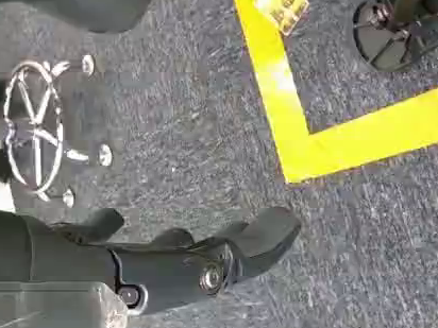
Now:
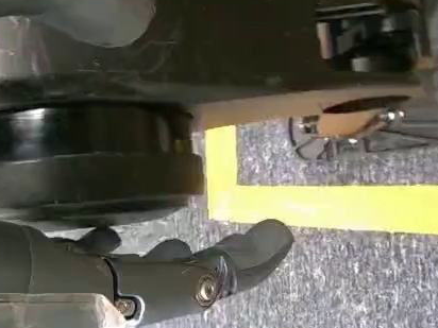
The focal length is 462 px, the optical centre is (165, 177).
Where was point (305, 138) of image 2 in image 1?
[380, 44]
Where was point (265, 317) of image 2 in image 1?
[386, 280]
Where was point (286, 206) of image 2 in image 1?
[377, 138]
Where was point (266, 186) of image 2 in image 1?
[345, 122]
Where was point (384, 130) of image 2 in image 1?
out of view
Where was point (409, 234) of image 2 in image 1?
out of view
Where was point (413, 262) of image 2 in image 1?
out of view
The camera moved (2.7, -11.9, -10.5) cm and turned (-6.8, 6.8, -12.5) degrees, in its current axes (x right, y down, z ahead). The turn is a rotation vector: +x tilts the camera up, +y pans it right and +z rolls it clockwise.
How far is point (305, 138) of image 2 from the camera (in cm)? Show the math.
Same point in image 1: (380, 44)
Lens distortion: small
With the camera's turn undone = (380, 44) rotated by (6.8, -6.8, 12.5) degrees = (352, 35)
Shift in y = 35 − 138 = -103 px
Pixels from centre = 35 − 177 = -142 px
Depth = (focal length × move down − pixels from centre × move ahead) ÷ shift = (462 × (-11.9) − (-142) × (-10.5)) ÷ (-103) = (-5497.8 − 1491) ÷ (-103) = -6988.8 ÷ (-103) = 67.9 cm
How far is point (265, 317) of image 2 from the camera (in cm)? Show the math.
Same point in image 1: (386, 280)
Lens distortion: small
With the camera's turn undone = (386, 280) rotated by (6.8, -6.8, 12.5) degrees = (299, 257)
Shift in y = 257 − 317 = -60 px
Pixels from centre = 257 − 177 = 80 px
Depth = (focal length × move down − pixels from centre × move ahead) ÷ shift = (462 × (-11.9) − 80 × (-10.5)) ÷ (-60) = (-5497.8 − (-840)) ÷ (-60) = -4657.8 ÷ (-60) = 77.6 cm
